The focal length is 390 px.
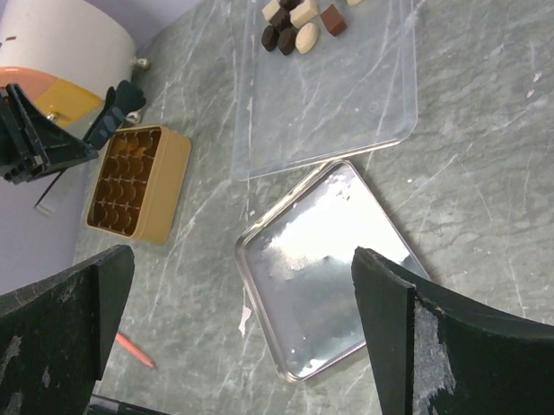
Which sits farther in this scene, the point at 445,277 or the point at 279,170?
the point at 279,170

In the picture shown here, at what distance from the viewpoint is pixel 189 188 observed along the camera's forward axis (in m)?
0.598

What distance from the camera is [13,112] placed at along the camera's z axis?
40.5 centimetres

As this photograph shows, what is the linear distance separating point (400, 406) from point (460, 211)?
0.900 feet

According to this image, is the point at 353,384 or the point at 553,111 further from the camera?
the point at 353,384

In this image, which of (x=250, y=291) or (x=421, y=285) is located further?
(x=250, y=291)

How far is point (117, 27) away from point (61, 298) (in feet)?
2.479

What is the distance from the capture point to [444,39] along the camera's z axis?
1.284ft

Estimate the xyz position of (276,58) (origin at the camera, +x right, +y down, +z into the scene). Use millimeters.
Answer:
(-2, -209, 546)

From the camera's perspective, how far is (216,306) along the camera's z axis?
499mm

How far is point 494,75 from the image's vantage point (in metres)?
0.353

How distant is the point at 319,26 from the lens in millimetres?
505

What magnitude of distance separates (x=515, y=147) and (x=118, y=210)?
1.801ft

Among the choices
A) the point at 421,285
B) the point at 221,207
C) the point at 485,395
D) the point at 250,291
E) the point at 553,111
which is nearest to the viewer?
the point at 485,395

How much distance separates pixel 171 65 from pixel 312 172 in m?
0.435

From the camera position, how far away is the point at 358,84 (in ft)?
1.455

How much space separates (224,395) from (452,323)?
437 mm

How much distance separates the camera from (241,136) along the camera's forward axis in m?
0.551

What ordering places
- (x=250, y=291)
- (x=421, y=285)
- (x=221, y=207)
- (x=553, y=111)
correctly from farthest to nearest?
(x=221, y=207) > (x=250, y=291) > (x=553, y=111) > (x=421, y=285)

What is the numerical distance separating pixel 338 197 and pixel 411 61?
0.159 metres

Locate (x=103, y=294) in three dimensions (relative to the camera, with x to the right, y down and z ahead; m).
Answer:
(-0.054, 0.027, 0.119)

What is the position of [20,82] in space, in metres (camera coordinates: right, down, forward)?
(-0.422, -0.206, 0.612)

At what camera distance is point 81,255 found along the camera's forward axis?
0.790m
